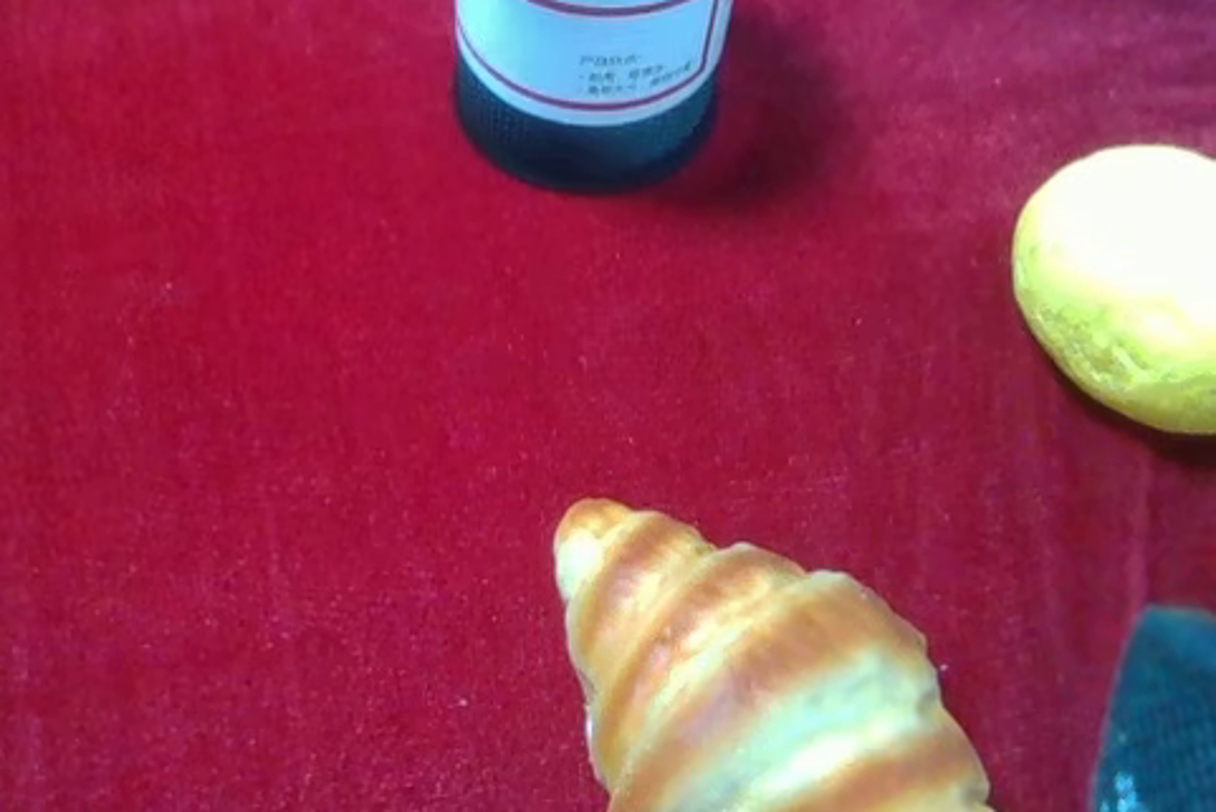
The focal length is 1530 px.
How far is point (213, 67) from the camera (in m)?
0.493
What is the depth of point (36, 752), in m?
0.376
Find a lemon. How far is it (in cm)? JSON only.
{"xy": [1118, 228], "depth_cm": 39.7}
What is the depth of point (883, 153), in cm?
46.8
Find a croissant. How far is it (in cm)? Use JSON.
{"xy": [787, 765], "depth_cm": 32.3}
